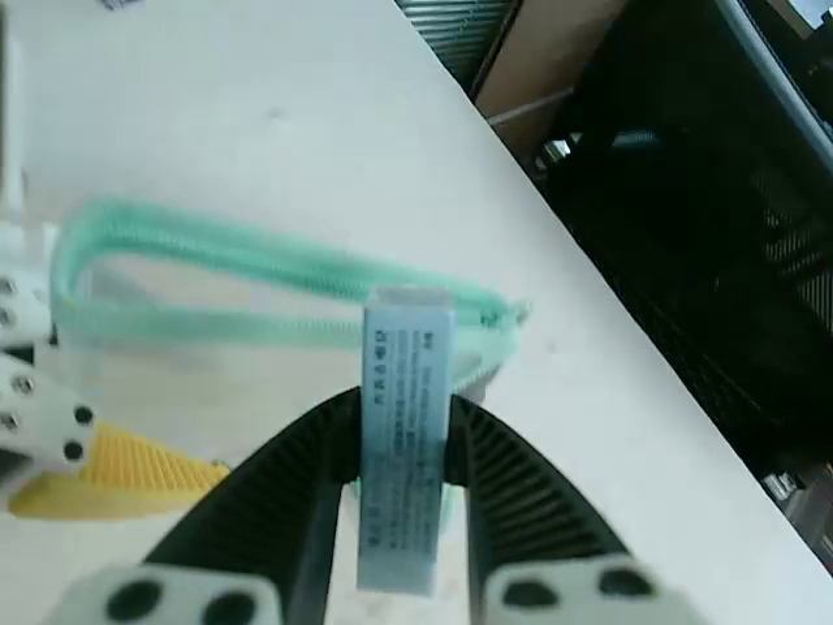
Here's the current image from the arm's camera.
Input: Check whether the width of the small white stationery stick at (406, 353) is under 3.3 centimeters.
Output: Yes
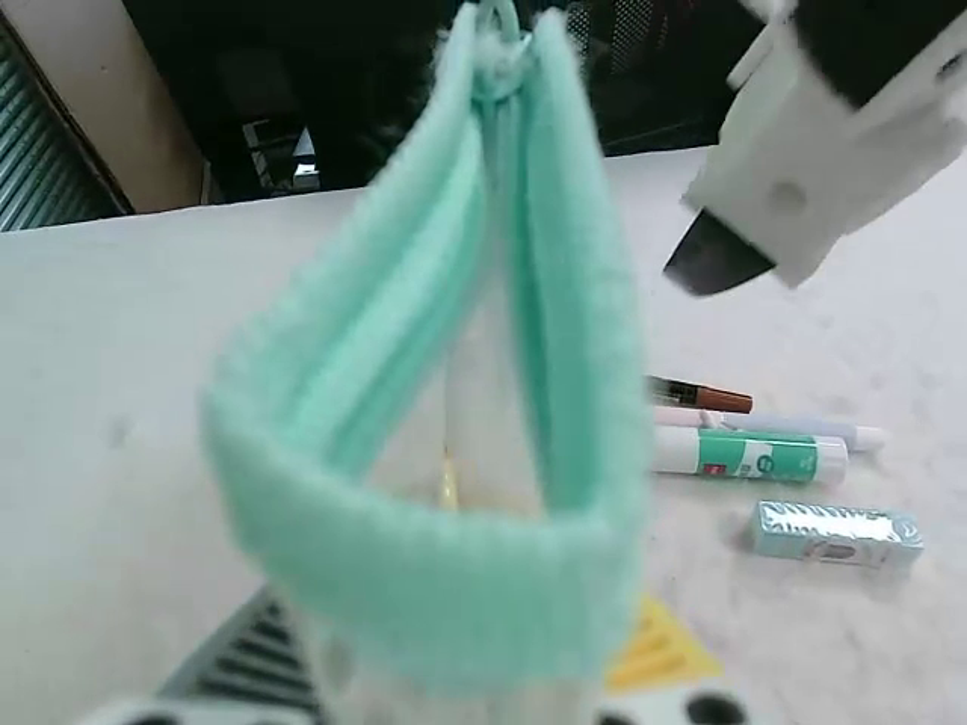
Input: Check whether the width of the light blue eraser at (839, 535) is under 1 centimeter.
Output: No
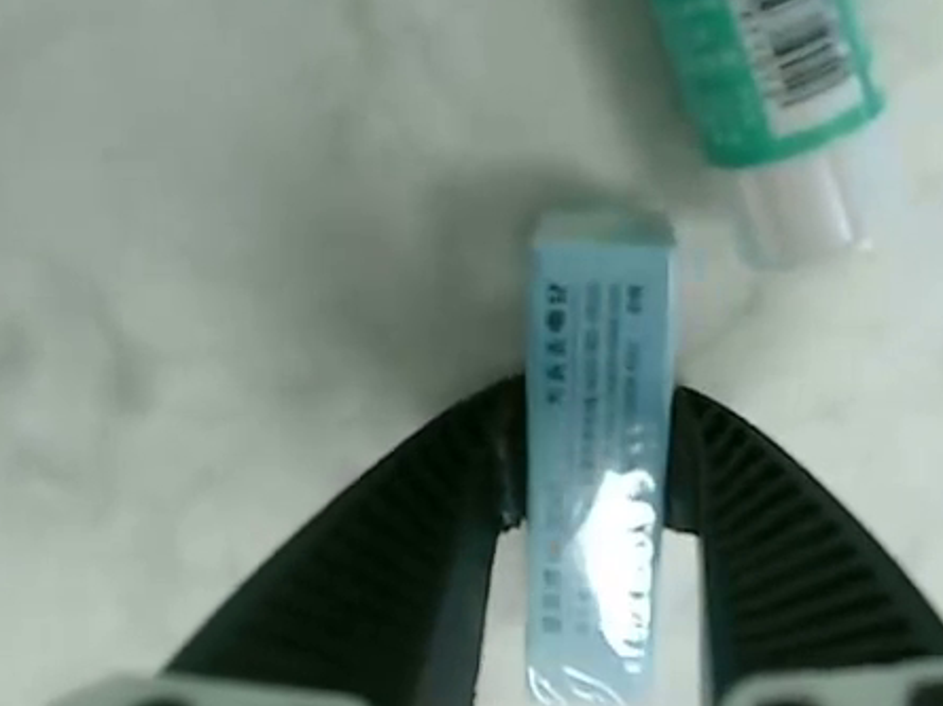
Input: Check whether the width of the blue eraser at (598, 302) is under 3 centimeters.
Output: Yes
